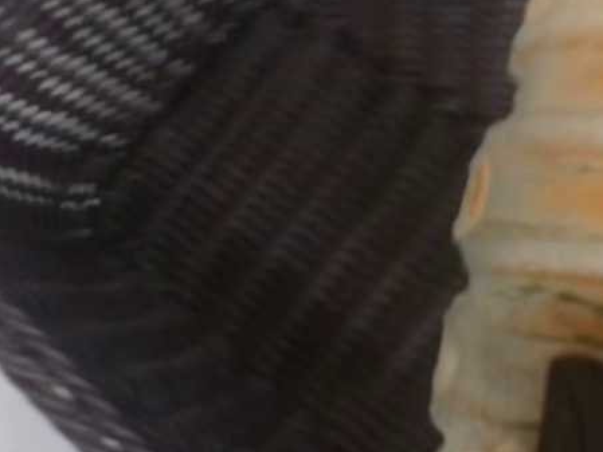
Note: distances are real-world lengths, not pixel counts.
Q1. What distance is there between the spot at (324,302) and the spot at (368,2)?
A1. 5.9in.

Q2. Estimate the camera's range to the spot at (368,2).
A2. 15.7in.

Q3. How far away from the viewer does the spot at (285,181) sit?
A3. 16.4in.

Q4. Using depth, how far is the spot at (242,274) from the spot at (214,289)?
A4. 0.6in.

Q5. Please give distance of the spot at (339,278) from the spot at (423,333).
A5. 1.9in.

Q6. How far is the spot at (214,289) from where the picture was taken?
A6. 16.1in.

